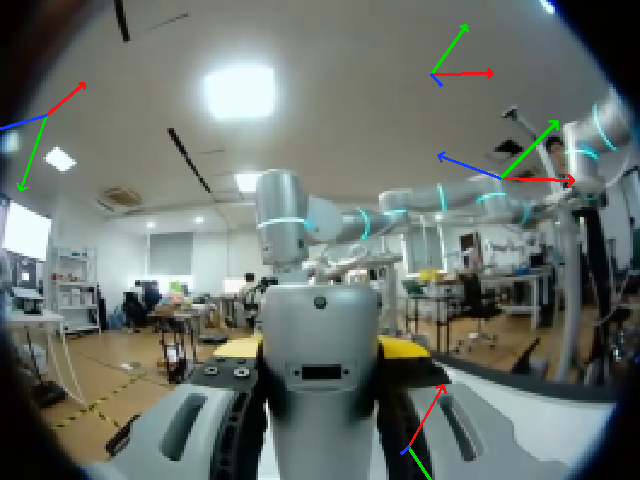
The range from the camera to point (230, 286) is 432 centimetres.
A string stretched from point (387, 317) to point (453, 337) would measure 123 centimetres.
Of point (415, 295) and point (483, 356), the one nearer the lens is point (483, 356).
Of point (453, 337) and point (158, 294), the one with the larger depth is point (158, 294).
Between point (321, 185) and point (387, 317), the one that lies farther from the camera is point (321, 185).
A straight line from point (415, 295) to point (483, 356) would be 113 centimetres long.
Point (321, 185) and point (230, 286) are 291 centimetres apart.
